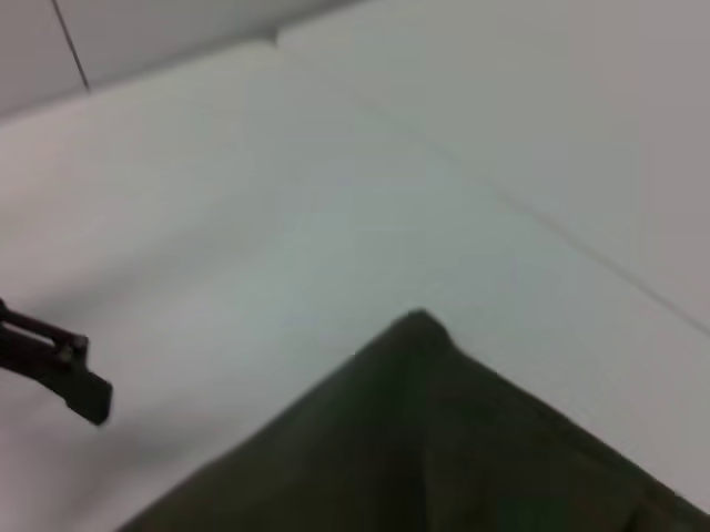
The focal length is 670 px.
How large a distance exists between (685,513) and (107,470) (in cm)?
30.1

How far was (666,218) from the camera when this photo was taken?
0.492m

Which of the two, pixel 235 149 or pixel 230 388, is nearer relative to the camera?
pixel 230 388

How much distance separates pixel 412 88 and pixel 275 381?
0.364 metres

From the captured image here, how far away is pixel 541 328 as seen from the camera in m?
0.425

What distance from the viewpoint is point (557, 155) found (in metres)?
0.557

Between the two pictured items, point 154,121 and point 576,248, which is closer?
point 576,248

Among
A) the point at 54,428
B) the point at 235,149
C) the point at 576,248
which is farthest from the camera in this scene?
the point at 235,149

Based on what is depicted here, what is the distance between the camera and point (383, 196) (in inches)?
21.10

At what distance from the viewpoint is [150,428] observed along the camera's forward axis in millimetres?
391

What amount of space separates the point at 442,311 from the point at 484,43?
0.389m

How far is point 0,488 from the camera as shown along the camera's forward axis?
0.374 m

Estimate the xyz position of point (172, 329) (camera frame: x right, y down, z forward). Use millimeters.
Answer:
(-125, 41, 447)

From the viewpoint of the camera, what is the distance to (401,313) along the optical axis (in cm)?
44.0

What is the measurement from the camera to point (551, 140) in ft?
1.887

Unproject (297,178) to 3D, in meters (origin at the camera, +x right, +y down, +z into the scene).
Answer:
(-0.053, -0.074, 0.562)

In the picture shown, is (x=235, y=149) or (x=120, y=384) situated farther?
(x=235, y=149)

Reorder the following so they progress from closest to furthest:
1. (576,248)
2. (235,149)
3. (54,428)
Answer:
(54,428), (576,248), (235,149)

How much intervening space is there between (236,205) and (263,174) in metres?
0.044

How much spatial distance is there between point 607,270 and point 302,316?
20.9 cm

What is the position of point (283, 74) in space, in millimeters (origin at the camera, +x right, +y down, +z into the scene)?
(-81, -199, 696)

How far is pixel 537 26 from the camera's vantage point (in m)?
0.734

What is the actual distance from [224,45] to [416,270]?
426mm
